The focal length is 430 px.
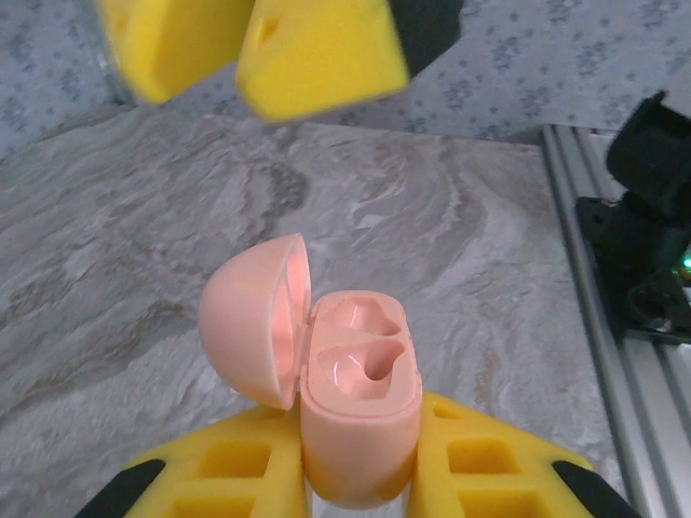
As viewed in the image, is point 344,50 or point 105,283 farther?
point 105,283

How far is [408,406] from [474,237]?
402mm

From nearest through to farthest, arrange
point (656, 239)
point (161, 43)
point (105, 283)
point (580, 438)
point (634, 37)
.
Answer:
point (161, 43) < point (580, 438) < point (656, 239) < point (105, 283) < point (634, 37)

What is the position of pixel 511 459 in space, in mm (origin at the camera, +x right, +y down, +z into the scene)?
(24, 30, 63)

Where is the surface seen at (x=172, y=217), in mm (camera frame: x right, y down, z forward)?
(-198, -47, 468)

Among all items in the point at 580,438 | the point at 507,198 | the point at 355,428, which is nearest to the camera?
the point at 355,428

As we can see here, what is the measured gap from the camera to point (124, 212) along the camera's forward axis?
475mm

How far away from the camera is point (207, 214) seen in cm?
47.2

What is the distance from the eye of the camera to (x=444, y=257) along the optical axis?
1.380 ft

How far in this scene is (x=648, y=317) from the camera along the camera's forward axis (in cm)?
34.7

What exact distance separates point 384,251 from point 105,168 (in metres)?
0.39

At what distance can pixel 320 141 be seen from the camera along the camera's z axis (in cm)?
60.5

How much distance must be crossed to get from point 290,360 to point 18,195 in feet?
1.91

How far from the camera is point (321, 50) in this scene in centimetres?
9.2

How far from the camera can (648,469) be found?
0.884ft

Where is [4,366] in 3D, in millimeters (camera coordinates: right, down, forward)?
(-267, 82, 324)

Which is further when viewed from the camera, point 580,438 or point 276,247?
point 580,438

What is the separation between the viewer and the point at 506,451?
0.07 meters

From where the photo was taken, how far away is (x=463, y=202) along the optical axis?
493mm

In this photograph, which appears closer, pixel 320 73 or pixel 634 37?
pixel 320 73

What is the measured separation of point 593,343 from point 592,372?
0.03m

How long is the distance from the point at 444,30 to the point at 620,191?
50.3cm

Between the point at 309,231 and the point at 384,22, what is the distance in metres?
0.36
